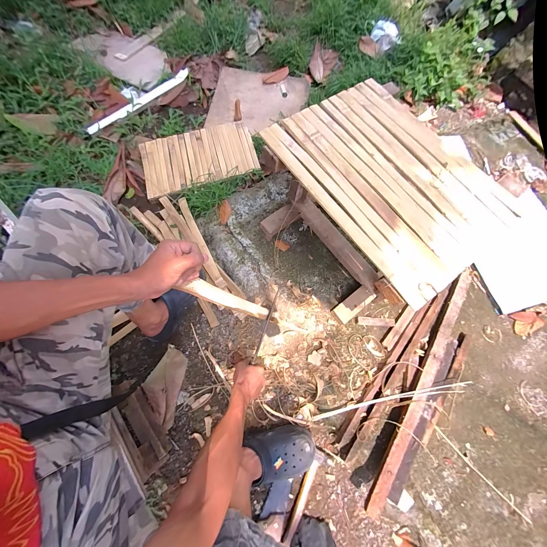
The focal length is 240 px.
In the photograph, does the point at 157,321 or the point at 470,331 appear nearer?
the point at 157,321

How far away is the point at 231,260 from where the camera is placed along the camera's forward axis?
84.2 centimetres

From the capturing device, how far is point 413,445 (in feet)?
2.071

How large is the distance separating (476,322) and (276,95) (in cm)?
131.0

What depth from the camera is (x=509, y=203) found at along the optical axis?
1.715 feet

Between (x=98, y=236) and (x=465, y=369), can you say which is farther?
(x=465, y=369)

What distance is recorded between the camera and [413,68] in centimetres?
112.3

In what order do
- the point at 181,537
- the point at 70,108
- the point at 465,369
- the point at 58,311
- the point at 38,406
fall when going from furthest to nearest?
the point at 70,108 > the point at 465,369 > the point at 38,406 > the point at 58,311 > the point at 181,537

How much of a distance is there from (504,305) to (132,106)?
1.697 meters

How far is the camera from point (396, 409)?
66.7cm

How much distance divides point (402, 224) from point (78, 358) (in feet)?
2.128

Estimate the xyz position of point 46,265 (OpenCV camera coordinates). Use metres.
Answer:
(-0.343, -0.012, 0.357)

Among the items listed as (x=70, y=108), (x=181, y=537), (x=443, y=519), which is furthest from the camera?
(x=70, y=108)

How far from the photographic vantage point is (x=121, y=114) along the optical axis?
1.071 m

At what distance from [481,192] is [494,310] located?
21.07 inches

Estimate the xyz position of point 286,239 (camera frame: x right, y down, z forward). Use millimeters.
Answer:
(47, -127, 882)

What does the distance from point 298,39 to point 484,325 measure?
1.643m

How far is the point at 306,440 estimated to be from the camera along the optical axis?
2.083ft

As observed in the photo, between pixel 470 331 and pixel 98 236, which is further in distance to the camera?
pixel 470 331

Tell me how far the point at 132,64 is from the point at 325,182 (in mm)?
1407

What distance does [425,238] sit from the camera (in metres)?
0.480

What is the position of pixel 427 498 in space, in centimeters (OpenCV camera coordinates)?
(41.3, 60.3, 63.3)

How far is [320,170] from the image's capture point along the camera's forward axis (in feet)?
1.704
